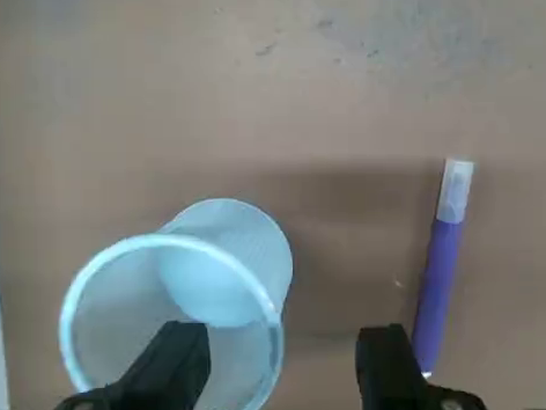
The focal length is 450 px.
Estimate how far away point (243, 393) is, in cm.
19.6
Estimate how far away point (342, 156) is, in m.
0.257
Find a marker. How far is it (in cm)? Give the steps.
Pixel: (441, 264)
Edges: (426, 265), (454, 270)
Span in the image = sqrt((454 - 426)^2 + (270 - 265)^2) = 28 px
Real span: about 1.7 cm
Depth = focal length * real span / span in the image = 450 * 1.7 / 28 = 27.3 cm
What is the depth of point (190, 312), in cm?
27.0
